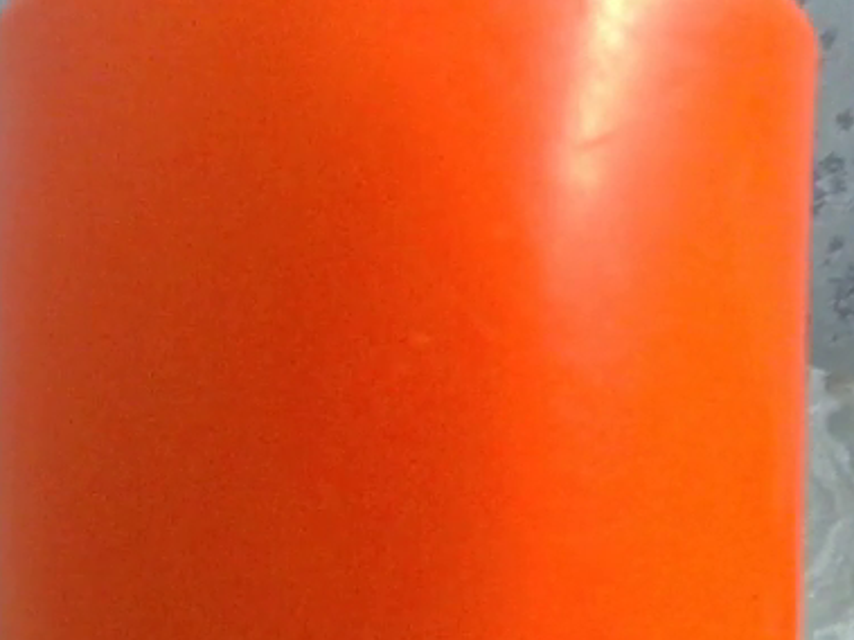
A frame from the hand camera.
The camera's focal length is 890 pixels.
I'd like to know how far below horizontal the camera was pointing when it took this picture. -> 32 degrees
